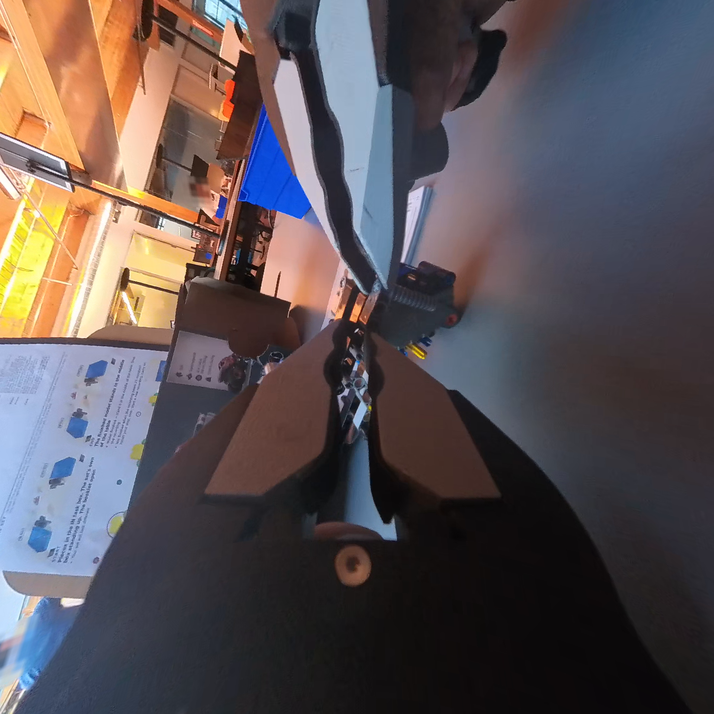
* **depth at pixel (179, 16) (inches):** 191
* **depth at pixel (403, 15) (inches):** 3
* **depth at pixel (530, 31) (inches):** 7
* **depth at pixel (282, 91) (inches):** 5
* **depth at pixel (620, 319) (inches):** 4
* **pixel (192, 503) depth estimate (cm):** 6
